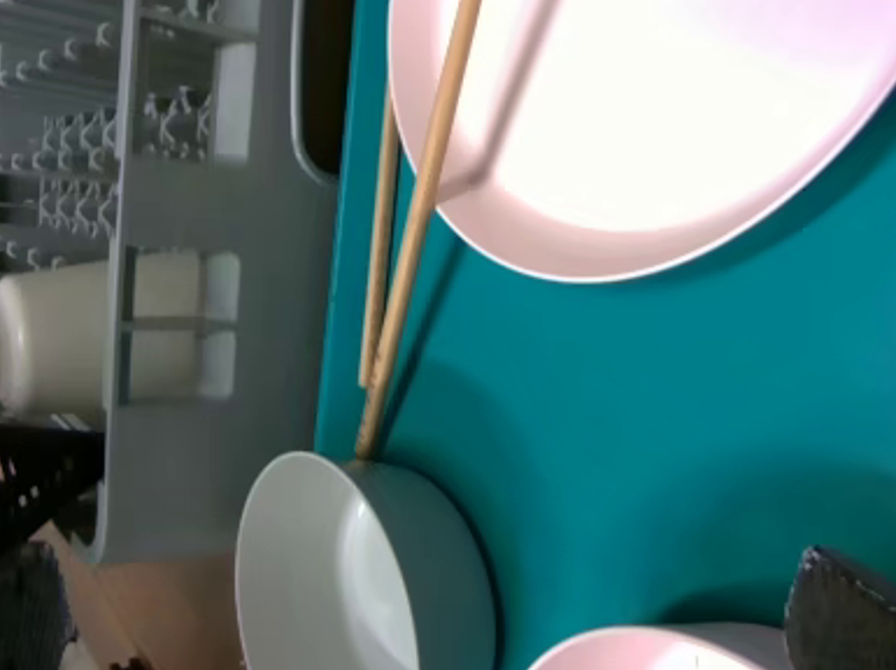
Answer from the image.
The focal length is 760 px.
sideways offset the pink plate located at (706, 22) vs gripper
A: 3 in left
B: 3 in right
B
Which direction and how far sideways to align the fingertips with the bowl located at (361, 575)?
A: 1 in left
B: 1 in right
A
Does the TCP fall short of the pink plate located at (706, 22) after 2.6 in along its heading?
A: No
B: Yes
B
Could you estimate how far the bowl located at (361, 575) is from the camera?
A: 6 in
B: 13 in
B
Give the fingertip-relative position of the chopstick located at (454, 70), gripper frame.
A: 0 in right, 2 in up and 7 in forward
B: 0 in right, 2 in down and 7 in forward
A
In the gripper's own coordinates, how far up or down is the pink plate located at (706, 22) from its approach axis?
A: 2 in up
B: 2 in down
A
